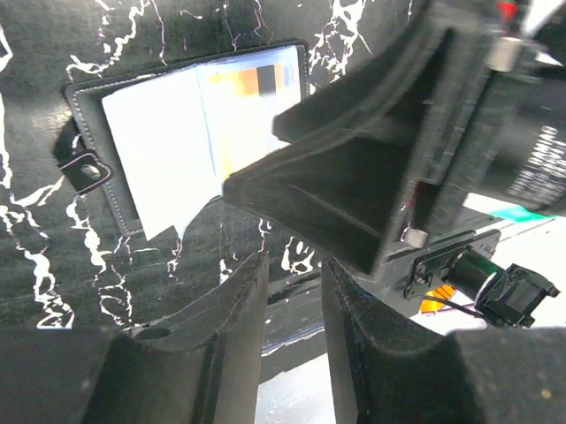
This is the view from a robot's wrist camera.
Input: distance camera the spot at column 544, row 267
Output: 0.732 meters
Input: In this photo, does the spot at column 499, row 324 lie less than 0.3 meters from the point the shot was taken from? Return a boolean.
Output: False
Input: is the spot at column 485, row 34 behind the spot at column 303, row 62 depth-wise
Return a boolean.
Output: False
